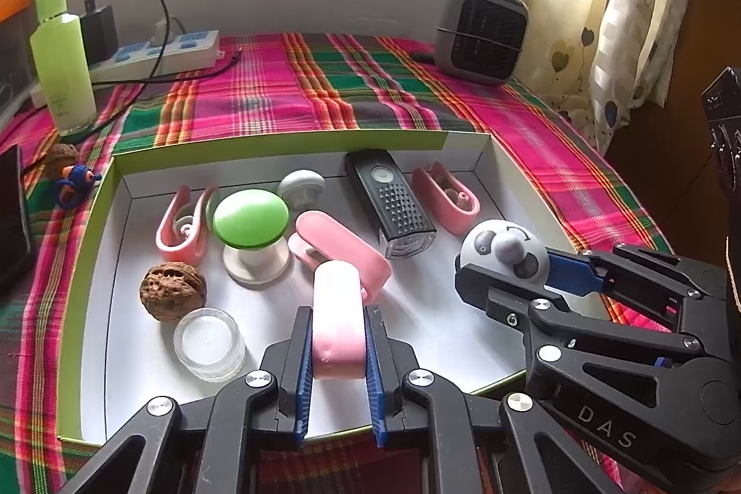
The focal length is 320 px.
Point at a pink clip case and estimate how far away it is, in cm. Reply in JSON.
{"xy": [342, 253], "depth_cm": 13.6}
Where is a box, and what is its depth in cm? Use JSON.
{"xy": [284, 139], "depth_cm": 17.1}
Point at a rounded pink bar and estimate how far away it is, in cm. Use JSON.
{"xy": [337, 318], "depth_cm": 10.6}
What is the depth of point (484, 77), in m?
0.35
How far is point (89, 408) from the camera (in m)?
0.08
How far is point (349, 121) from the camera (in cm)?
24.8
